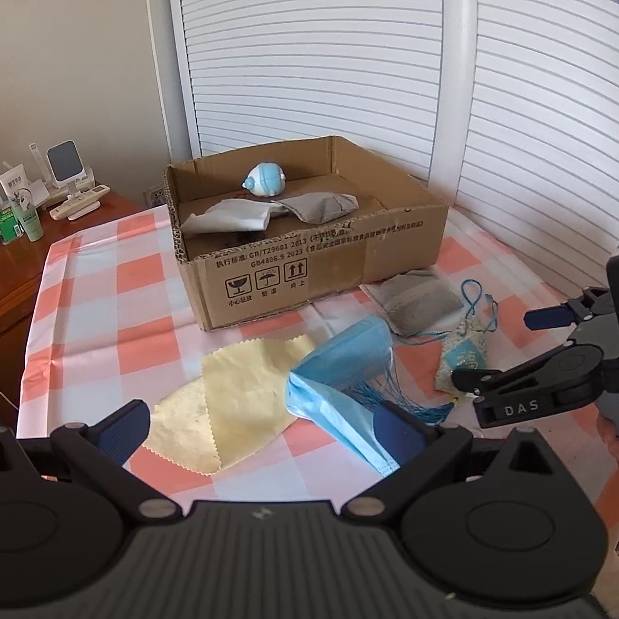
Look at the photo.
Query: check: width of the blue-white ball toy < 11 centimetres?
A) No B) Yes
Result: B
Query: Looking at this photo, what's the depth of the blue-white ball toy?
A) 41.0 centimetres B) 90.0 centimetres
Result: A
